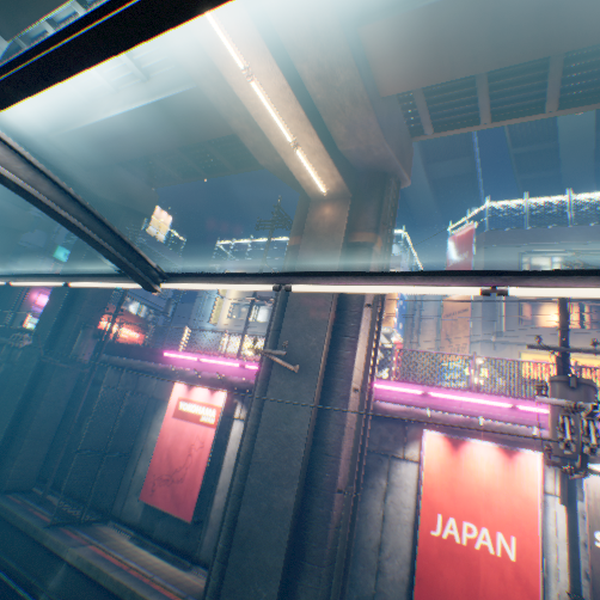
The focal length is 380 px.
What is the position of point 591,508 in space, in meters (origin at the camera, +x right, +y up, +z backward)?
(6.37, -4.54, -9.06)

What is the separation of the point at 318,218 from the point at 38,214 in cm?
3191

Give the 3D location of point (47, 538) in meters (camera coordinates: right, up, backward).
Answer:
(-8.43, -7.88, -12.79)

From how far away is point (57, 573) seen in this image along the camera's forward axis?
11973 millimetres

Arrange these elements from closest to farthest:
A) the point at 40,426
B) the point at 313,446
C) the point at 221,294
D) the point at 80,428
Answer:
the point at 313,446 < the point at 40,426 < the point at 80,428 < the point at 221,294

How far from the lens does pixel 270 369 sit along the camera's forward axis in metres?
12.0

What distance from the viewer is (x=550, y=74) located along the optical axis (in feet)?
34.4

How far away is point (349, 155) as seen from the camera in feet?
39.3

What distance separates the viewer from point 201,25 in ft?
25.8

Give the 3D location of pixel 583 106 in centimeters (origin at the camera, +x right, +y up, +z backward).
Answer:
(831, 571, -1136)

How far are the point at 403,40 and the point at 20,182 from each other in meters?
8.87

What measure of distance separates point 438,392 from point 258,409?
18.1 feet

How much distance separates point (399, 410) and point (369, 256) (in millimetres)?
4784

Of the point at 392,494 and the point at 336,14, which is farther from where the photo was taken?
the point at 392,494

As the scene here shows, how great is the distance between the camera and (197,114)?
12.4 meters

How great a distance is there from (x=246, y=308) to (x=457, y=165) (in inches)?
966

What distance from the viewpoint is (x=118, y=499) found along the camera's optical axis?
51.1 feet

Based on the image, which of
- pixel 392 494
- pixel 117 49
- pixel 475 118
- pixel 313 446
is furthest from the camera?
pixel 475 118

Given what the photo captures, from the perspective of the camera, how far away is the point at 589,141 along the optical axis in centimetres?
2876

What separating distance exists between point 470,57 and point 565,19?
1.84m

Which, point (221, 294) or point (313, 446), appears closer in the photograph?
point (313, 446)

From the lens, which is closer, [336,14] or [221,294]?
[336,14]

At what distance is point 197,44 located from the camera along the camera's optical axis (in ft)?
29.6
